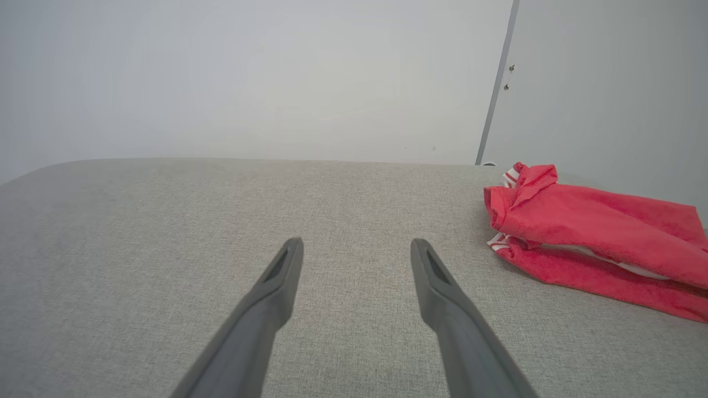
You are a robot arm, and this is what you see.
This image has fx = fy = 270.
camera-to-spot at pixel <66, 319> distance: 0.217 m.
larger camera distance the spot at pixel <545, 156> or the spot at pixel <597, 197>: The spot at pixel <545, 156>.
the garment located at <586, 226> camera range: 0.228 m.
